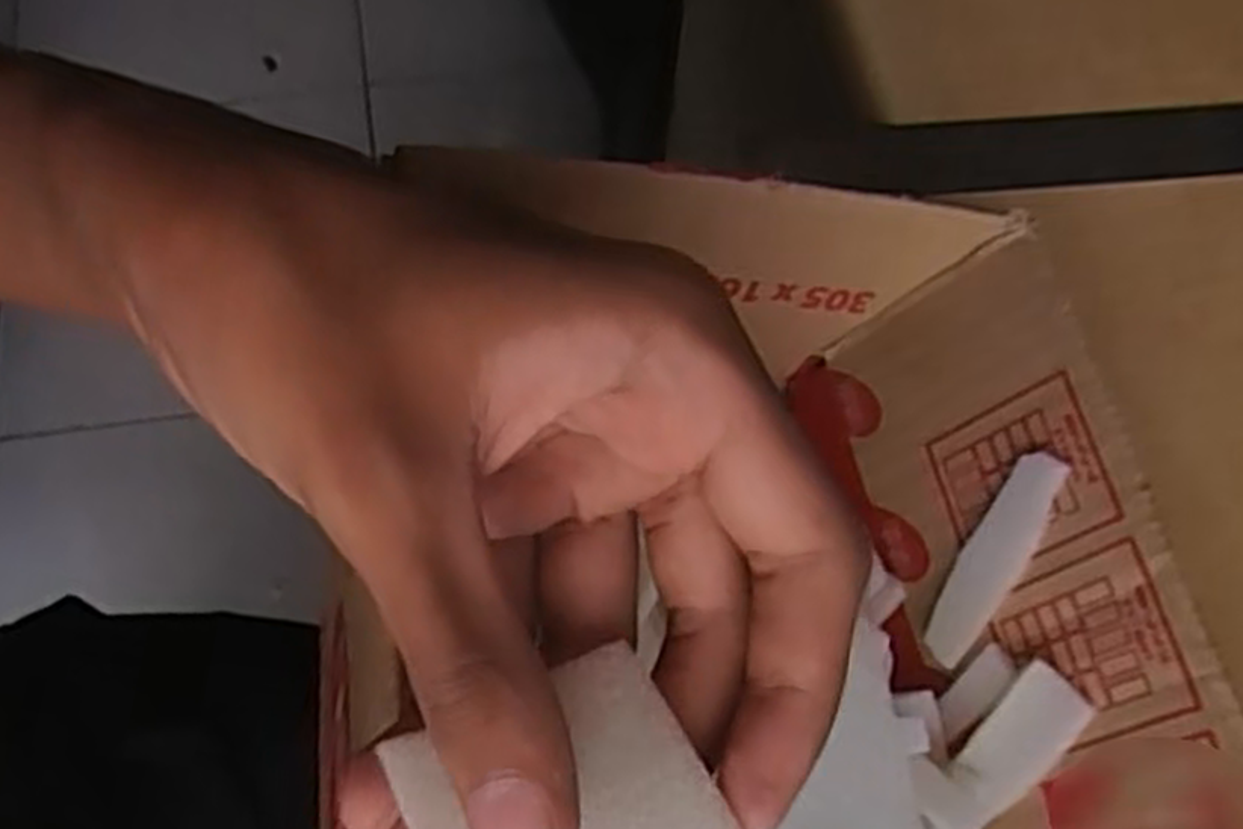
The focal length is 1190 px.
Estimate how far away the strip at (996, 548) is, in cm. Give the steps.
Edges: (1058, 457), (930, 663)
Physical size ≈ 5.9 cm
Size in the image = √((1058 − 930)² + (663 − 457)²) = 243 px
Depth = focal length × physical size ÷ size in the image = 1190 × 5.9 ÷ 243 = 28.9 cm
